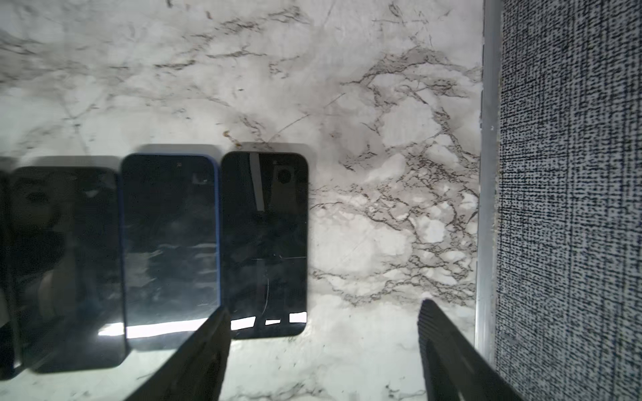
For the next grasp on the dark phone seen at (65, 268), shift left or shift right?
Left, as far as I can tell.
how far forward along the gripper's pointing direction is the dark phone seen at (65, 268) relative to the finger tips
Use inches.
2.6 inches.
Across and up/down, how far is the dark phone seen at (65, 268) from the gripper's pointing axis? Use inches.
It's 7.1 inches left and 1.4 inches down in the gripper's frame.
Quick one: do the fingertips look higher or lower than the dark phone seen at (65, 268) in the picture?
In the picture, the fingertips appear lower than the dark phone seen at (65, 268).
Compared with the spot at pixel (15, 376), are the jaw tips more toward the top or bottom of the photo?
The jaw tips are closer to the top edge than the spot at pixel (15, 376).
